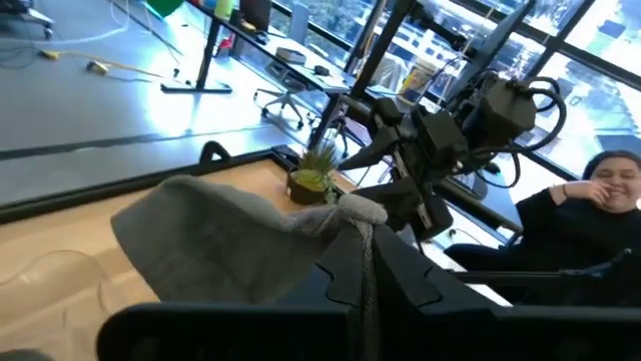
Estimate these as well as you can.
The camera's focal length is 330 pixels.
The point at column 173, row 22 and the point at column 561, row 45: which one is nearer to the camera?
The point at column 561, row 45.
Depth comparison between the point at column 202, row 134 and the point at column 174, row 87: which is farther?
The point at column 174, row 87.
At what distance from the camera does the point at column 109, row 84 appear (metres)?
2.71 m.
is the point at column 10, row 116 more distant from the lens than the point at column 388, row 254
Yes.
